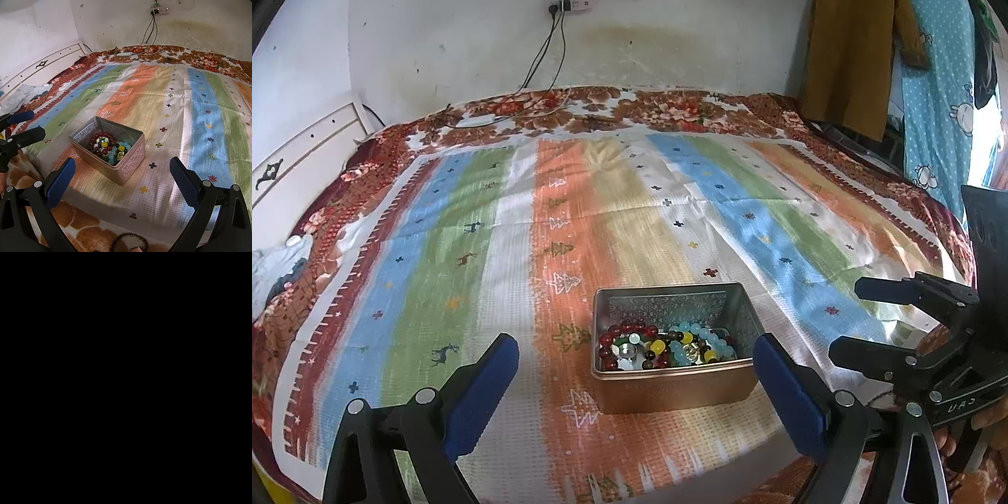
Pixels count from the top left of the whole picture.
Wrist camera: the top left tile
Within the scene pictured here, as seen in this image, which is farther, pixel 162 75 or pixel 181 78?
pixel 162 75

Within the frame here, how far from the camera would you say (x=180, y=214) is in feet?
0.50

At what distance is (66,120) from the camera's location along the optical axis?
0.40 metres

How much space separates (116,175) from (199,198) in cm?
15.1

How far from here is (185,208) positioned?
15.7 cm

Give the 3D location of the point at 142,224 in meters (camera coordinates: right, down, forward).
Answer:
(0.030, 0.171, 0.154)

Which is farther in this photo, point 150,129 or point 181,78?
point 181,78

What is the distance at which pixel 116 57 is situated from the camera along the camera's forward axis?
3.125ft

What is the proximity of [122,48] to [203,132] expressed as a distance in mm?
1138

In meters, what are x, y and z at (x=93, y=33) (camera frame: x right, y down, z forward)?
(-0.369, -1.071, 1.030)

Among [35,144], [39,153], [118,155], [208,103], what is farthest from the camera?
[208,103]

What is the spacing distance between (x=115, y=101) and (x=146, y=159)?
0.28 metres

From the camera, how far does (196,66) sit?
642 mm

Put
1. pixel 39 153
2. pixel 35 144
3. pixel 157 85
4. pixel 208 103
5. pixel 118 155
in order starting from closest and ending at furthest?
1. pixel 118 155
2. pixel 39 153
3. pixel 35 144
4. pixel 208 103
5. pixel 157 85

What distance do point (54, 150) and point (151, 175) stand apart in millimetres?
272

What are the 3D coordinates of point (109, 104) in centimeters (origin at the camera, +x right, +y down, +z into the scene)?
(-6.1, -8.0, 44.1)

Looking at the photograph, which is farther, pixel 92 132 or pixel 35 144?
pixel 35 144

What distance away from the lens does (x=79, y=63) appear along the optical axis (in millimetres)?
1033

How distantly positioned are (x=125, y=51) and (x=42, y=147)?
1.10m

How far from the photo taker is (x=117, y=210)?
0.18 meters

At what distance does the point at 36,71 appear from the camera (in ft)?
2.51

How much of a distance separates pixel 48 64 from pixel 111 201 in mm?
1216

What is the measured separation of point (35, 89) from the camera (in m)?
0.69
